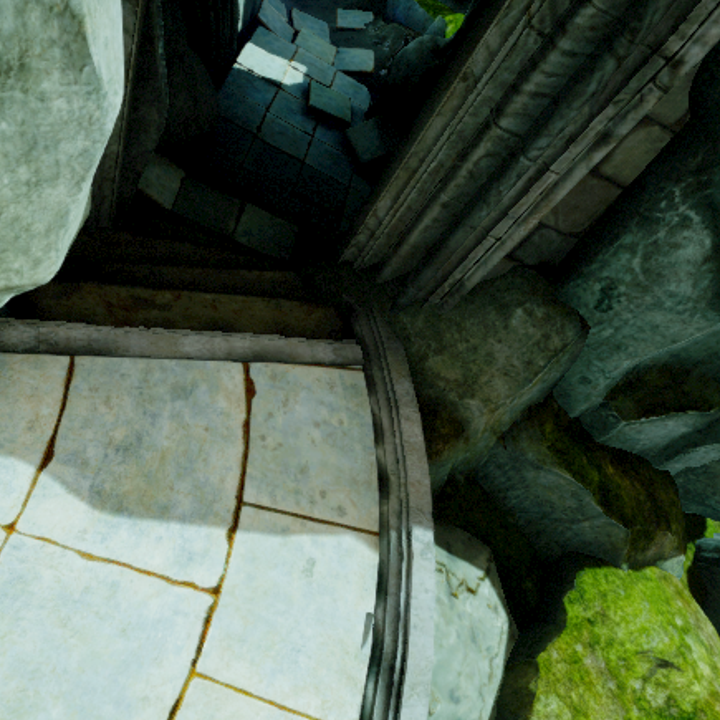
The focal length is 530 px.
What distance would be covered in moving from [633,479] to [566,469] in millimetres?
956

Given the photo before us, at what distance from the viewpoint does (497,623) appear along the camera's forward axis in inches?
211

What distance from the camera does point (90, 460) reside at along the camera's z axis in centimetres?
366

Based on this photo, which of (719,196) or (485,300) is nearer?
(719,196)

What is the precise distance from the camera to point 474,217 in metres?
4.66

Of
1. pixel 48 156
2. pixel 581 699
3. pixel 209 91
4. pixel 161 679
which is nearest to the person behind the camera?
pixel 48 156

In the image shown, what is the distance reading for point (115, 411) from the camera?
3942 millimetres

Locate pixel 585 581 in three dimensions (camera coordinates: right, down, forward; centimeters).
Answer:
(234, 235, 561)

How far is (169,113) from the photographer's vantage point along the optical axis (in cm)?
654

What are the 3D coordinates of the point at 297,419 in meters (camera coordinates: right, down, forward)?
(-0.58, 0.56, 4.71)

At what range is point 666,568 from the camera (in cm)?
650

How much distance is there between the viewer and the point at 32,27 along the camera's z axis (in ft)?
6.18

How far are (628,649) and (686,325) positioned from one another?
338cm

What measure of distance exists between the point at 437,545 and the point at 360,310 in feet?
8.48

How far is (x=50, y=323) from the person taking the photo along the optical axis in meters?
4.15

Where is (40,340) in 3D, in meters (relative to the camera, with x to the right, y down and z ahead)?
(-2.48, -0.14, 3.92)

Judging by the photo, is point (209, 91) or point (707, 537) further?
point (707, 537)

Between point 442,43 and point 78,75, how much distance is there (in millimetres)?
8178

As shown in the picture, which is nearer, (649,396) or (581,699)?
(581,699)

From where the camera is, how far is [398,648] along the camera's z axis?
3880mm

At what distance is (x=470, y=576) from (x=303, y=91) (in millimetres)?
8317

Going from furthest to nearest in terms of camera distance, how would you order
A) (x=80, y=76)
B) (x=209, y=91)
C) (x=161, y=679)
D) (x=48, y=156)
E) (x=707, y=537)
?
(x=707, y=537) → (x=209, y=91) → (x=161, y=679) → (x=48, y=156) → (x=80, y=76)

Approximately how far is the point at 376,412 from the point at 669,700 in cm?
413
